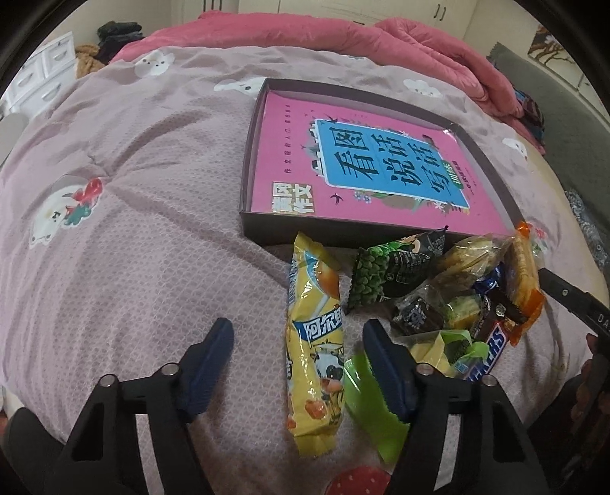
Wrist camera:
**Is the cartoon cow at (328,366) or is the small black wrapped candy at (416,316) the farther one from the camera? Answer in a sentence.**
Between the cartoon cow at (328,366) and the small black wrapped candy at (416,316), the more distant from the lens is the small black wrapped candy.

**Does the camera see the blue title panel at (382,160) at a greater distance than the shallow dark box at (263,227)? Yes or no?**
Yes.

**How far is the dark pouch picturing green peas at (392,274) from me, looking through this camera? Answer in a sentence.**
The camera is separated from the dark pouch picturing green peas at (392,274) by 4.8 in.

